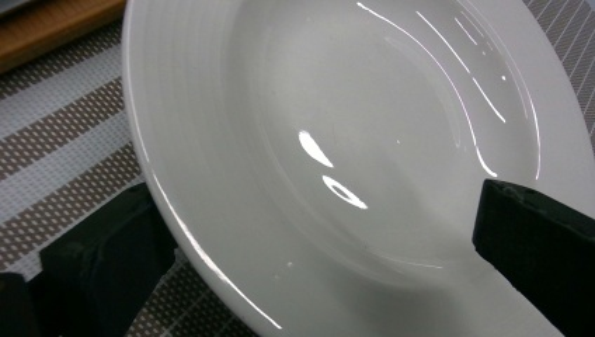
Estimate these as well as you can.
### I'm trying to figure out if the plate seen at x=329, y=127 or point x=336, y=268 is closer to the camera. Which?
point x=336, y=268

### By how much does the camera's distance to point x=17, y=76 exceed its distance to point x=138, y=256 in inches?
1.3

### Find the distance between the striped mat seen at x=63, y=132 and the camera. Report lengths in inches.
4.0

